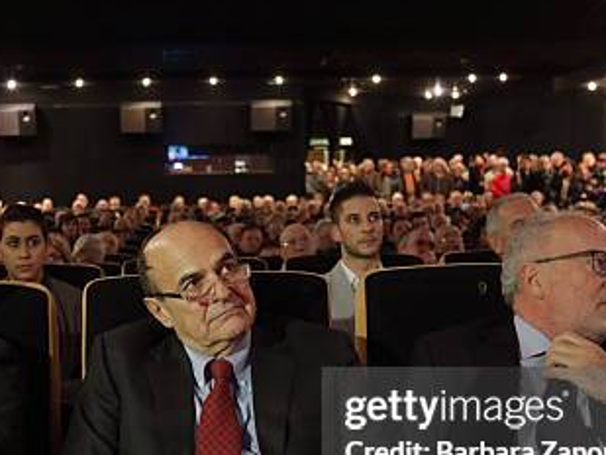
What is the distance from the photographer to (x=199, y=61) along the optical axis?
15102 mm

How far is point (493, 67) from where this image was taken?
1701cm

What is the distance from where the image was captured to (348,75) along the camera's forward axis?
17.4 metres

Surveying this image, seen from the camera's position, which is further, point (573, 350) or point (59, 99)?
point (59, 99)

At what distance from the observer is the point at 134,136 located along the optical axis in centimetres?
1779

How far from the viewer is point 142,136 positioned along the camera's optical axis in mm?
17792

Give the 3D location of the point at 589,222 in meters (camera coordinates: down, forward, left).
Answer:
(-0.01, 2.02, -0.68)

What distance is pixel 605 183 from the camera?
15.0 m

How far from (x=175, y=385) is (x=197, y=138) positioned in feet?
53.8

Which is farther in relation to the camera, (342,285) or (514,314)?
(342,285)

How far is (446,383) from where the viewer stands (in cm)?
189

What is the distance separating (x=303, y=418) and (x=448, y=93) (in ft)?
61.4

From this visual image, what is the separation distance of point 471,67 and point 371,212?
13.7 m

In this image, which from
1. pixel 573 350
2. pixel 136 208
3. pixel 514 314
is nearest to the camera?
pixel 573 350

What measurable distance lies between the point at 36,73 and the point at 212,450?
50.3 ft

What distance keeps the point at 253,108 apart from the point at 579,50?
6472 millimetres

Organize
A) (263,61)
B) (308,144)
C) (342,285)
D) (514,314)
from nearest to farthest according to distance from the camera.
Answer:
(514,314) → (342,285) → (263,61) → (308,144)

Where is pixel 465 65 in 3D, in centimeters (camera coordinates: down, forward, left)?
(-315, 1660, -315)

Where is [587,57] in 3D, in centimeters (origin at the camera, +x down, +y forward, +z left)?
(-314, 1610, -528)

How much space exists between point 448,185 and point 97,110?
302 inches

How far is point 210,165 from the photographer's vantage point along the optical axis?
1802 centimetres

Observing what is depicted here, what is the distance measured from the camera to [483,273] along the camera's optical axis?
7.61 feet

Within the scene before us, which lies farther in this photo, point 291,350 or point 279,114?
point 279,114
